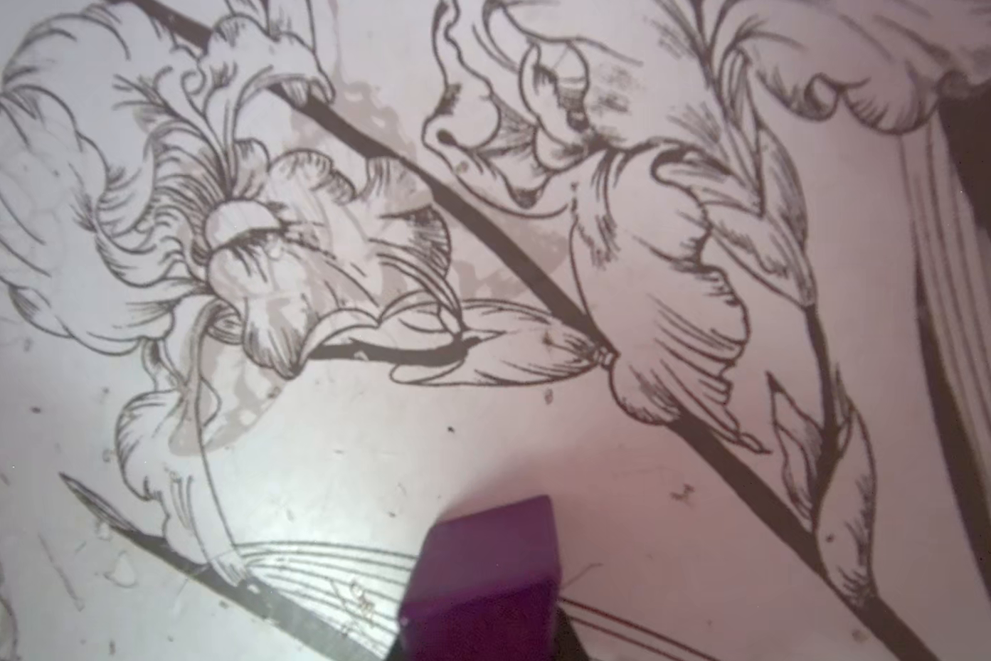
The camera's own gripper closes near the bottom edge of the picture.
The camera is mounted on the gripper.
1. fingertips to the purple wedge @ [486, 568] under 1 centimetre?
nope
